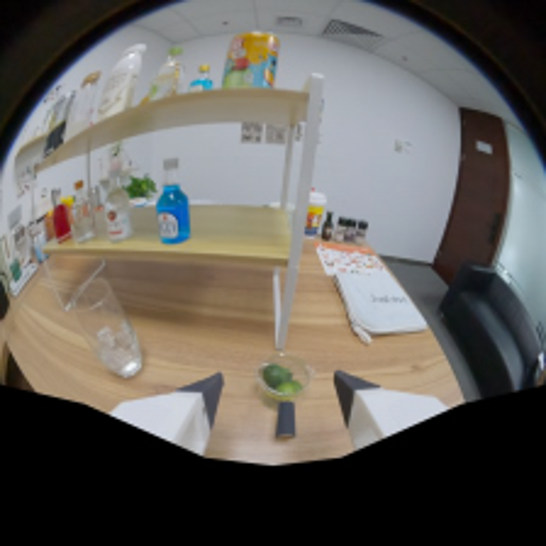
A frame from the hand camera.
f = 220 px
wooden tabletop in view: yes
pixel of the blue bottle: (171, 215)
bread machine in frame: no
